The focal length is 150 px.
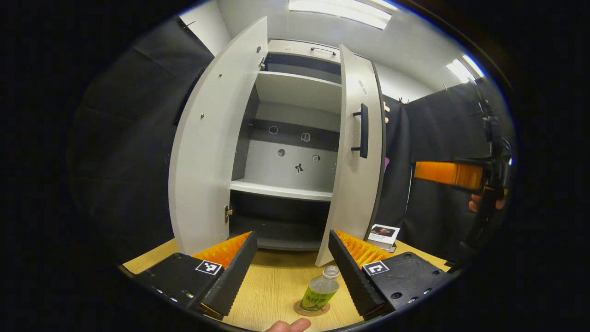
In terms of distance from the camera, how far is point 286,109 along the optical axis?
0.66 meters

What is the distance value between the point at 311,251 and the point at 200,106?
684 mm

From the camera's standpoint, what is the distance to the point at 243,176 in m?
0.65

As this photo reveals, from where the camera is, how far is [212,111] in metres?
0.20

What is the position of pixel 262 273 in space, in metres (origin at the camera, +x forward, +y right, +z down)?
(0.367, -0.117, 0.395)

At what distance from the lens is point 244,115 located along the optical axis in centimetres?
46.7

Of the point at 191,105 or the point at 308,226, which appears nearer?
the point at 191,105

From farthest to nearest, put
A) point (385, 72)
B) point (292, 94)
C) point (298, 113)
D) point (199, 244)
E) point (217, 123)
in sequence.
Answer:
point (385, 72)
point (298, 113)
point (292, 94)
point (217, 123)
point (199, 244)

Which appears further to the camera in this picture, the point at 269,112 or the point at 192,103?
the point at 269,112

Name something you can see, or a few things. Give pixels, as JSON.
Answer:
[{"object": "shelves", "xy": [280, 189]}, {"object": "round coaster", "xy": [311, 313]}, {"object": "wooden table", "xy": [277, 281]}, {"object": "dark handle", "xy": [362, 130]}]

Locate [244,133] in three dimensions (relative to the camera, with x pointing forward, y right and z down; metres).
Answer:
(0.534, -0.204, -0.152)

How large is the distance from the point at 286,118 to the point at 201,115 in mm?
535

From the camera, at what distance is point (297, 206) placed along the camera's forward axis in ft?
2.20

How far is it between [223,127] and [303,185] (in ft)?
1.65

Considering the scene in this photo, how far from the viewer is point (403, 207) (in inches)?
43.40

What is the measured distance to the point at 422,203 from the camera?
3.007 feet

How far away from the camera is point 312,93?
0.53 metres

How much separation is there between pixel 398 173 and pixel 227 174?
1.26m
